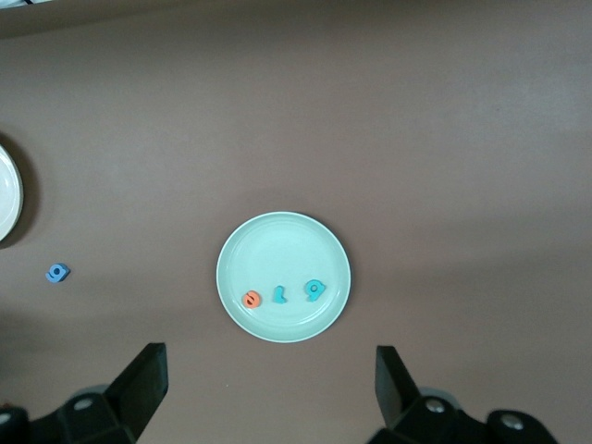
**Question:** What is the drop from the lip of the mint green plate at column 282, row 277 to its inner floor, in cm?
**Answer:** About 2.0 centimeters.

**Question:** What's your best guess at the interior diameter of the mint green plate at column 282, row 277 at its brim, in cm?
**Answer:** About 18.8 centimeters.

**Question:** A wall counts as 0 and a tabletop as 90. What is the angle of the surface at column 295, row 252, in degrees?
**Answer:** About 90 deg.

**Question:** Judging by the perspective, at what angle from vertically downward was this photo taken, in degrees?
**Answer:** About 8 deg.

